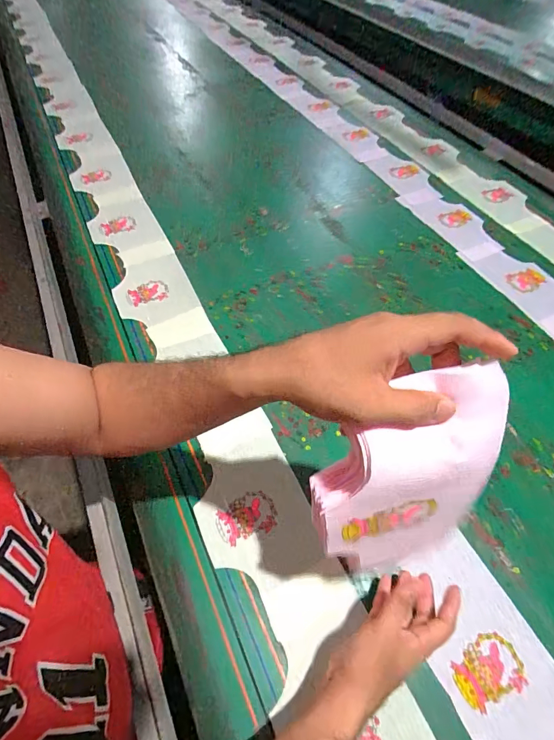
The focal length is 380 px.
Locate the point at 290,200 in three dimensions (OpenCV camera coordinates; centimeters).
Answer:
(3.3, -42.7, 96.9)

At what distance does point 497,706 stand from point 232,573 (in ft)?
1.10

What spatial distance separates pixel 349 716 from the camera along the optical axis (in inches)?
12.98

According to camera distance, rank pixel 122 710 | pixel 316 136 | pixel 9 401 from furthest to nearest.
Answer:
pixel 316 136 → pixel 122 710 → pixel 9 401

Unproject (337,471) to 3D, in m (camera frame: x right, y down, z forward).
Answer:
(0.050, 0.084, 0.314)

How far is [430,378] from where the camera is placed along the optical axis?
0.27 metres

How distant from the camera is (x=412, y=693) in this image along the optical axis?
42.6 centimetres

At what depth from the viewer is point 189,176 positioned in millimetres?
1021

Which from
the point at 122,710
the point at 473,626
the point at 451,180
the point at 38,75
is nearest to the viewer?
the point at 122,710

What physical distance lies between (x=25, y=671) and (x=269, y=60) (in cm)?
181.5

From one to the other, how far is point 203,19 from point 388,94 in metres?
0.98

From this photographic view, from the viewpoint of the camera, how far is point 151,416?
1.130ft

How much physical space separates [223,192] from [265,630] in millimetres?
918

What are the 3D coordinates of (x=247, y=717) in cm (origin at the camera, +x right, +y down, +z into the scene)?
(-3.4, 39.2, 42.4)

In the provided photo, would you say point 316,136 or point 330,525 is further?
point 316,136

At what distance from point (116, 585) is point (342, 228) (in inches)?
33.35

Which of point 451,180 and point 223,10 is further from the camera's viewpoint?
point 223,10

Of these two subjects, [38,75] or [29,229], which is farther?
[38,75]

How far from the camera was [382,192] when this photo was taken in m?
1.02

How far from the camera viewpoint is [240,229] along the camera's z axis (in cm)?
89.3

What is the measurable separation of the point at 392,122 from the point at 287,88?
1.550 feet

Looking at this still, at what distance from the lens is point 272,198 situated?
0.98 m

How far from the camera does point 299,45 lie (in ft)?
5.18
